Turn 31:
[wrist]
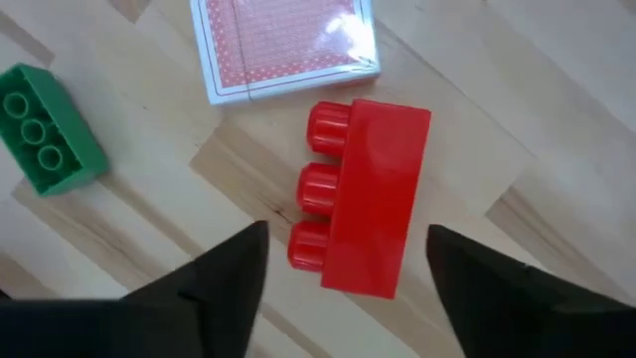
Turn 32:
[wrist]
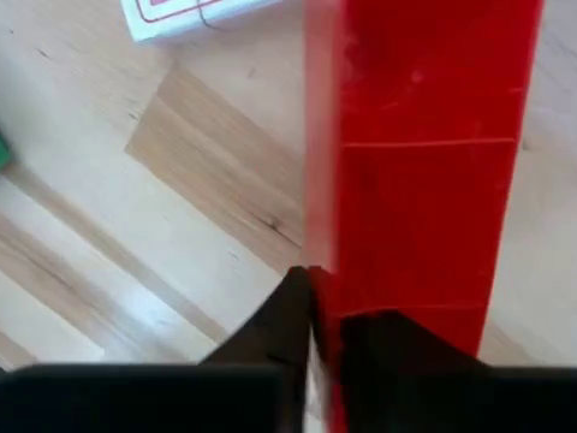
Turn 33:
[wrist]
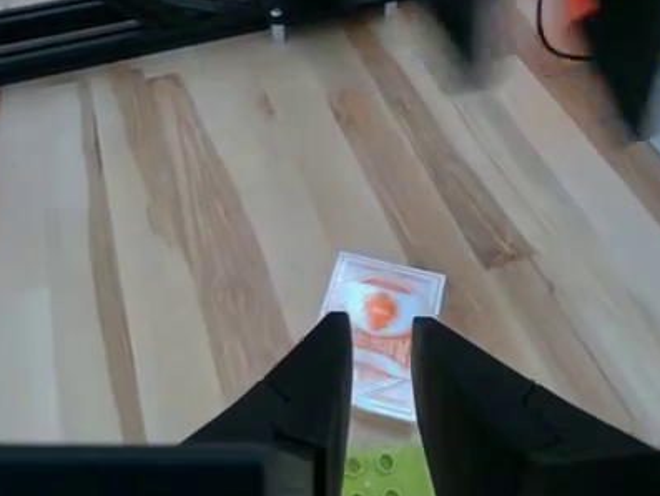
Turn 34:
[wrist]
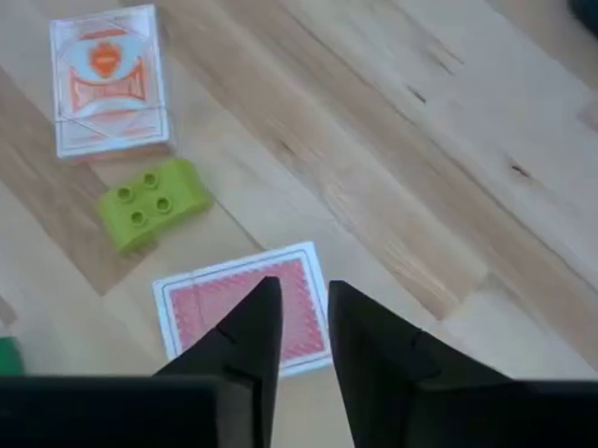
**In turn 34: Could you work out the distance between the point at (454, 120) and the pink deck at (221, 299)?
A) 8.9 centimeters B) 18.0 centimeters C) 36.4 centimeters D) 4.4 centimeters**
B

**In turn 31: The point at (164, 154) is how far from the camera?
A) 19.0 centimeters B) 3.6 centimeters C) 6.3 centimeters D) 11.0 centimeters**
A

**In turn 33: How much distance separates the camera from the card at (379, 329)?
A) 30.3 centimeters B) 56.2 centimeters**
A

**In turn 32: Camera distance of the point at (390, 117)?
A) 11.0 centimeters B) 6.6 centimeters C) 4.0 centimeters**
B

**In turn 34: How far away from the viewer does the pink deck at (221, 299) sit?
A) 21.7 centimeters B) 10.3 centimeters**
A

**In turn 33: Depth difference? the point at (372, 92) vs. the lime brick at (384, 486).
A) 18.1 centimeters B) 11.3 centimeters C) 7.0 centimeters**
A

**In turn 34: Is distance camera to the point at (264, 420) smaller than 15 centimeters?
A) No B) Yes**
B

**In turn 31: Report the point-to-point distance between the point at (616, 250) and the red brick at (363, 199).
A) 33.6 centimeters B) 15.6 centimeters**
B

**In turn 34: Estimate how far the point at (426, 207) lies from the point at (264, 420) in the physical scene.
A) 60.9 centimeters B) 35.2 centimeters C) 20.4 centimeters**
C

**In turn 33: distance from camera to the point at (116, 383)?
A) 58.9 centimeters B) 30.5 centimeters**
B

